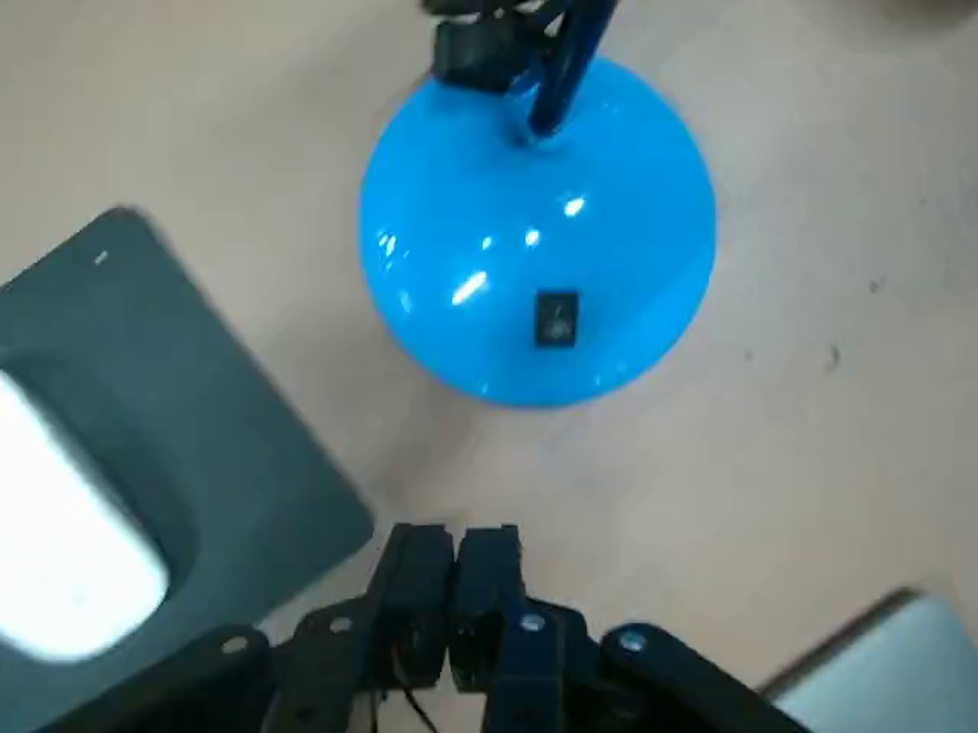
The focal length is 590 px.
Q: Tell me if the small black rocker switch is wider than 0.029m.
A: No
Q: From where this photo was taken, how far away is the small black rocker switch? [metres]
A: About 0.195m
